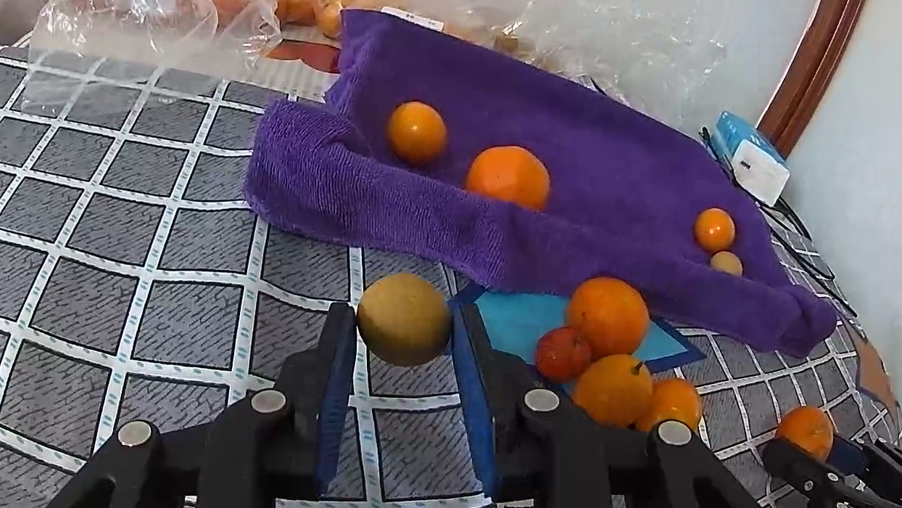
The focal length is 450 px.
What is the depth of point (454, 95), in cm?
32.5
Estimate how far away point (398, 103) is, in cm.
27.1
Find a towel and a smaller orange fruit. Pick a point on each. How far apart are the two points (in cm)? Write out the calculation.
Towel: pixel (633, 185), depth ≈ 31.9 cm
Smaller orange fruit: pixel (415, 129), depth ≈ 23.2 cm
Gap in the image plane ≈ 17.7 cm
Depth gap = 31.9 − 23.2 = 8.7 cm
Total distance = √(gap in the image plane² + depth gap²) = √(17.7² + 8.7²) = 19.7 cm
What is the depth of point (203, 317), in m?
0.140
